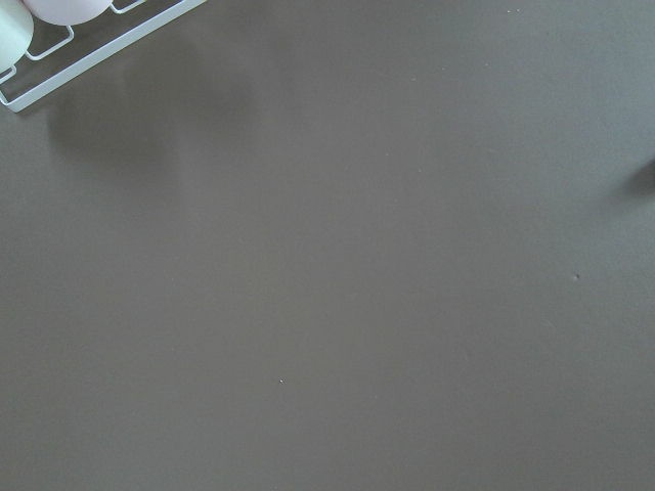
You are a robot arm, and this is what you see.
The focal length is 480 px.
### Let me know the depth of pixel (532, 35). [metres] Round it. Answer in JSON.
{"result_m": 0.47}

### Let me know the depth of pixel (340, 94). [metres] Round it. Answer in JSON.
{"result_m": 0.45}

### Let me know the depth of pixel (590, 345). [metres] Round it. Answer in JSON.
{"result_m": 0.42}

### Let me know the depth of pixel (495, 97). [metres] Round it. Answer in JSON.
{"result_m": 0.46}

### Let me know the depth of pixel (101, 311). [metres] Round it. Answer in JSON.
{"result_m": 0.41}

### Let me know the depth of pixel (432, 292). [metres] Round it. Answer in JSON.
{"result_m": 0.42}

